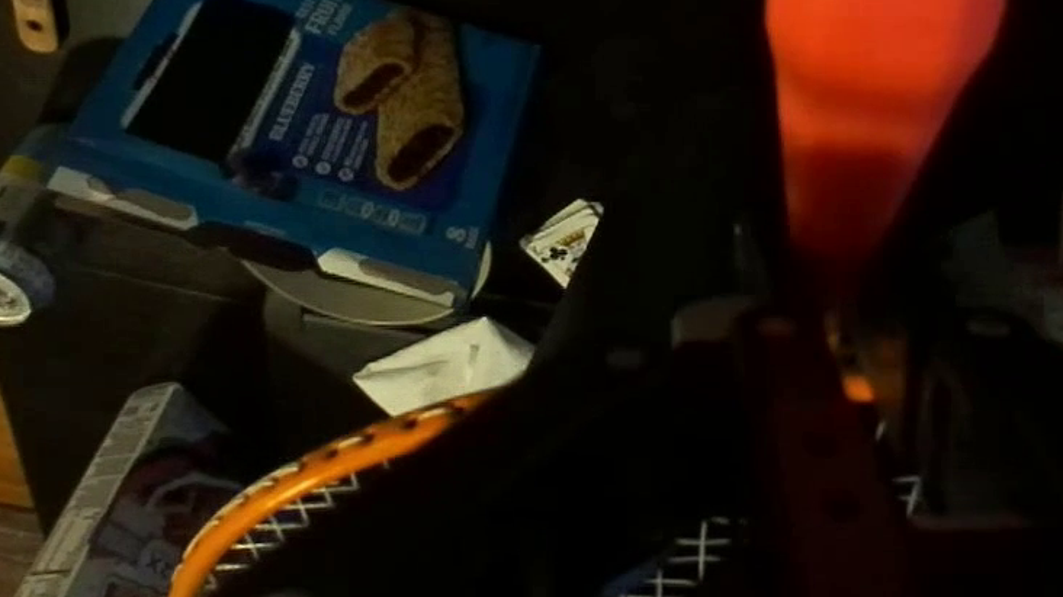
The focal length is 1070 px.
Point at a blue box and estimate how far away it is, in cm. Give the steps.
Position in the image: (323, 116)
Endpoints: (111, 62), (504, 189)
Span in pixels = √((504 - 111)² + (189 - 62)²) = 413 px
Actual span ≈ 20.7 cm
Depth = focal length · actual span / span in pixels = 1070 · 20.7 / 413 = 53.6 cm
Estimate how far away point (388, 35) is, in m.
0.595
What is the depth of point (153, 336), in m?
0.878
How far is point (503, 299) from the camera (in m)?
0.786
